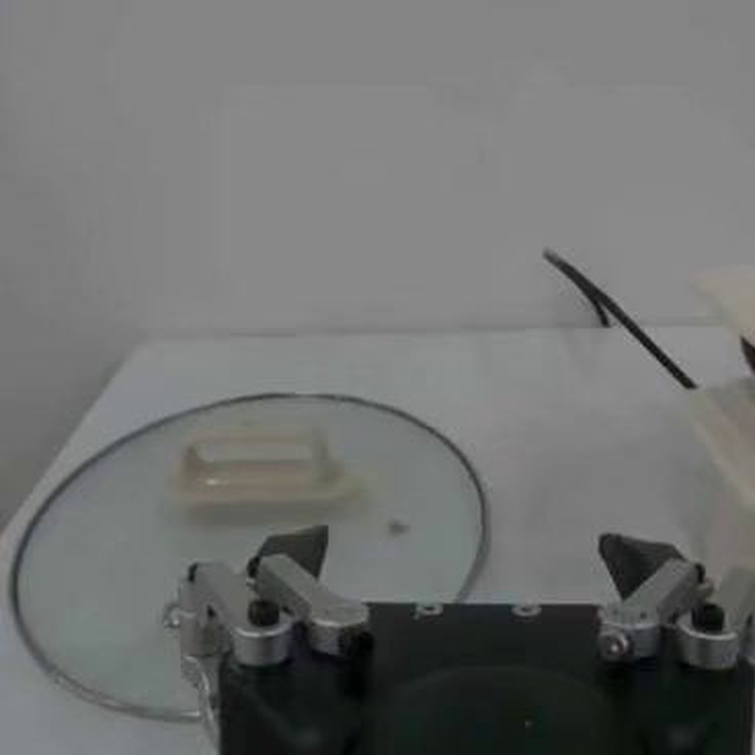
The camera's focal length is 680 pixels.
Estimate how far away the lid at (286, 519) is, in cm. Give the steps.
Physical size ≈ 28.3 cm
Endpoints: (24, 637), (453, 445)
Apparent size = √((453 − 24)² + (637 − 445)²) = 470 px
Distance from the camera = focal length × physical size ÷ apparent size = 680 × 28.3 ÷ 470 = 40.9 cm
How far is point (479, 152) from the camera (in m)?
0.581
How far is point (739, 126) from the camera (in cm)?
58.0
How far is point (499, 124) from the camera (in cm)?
57.0
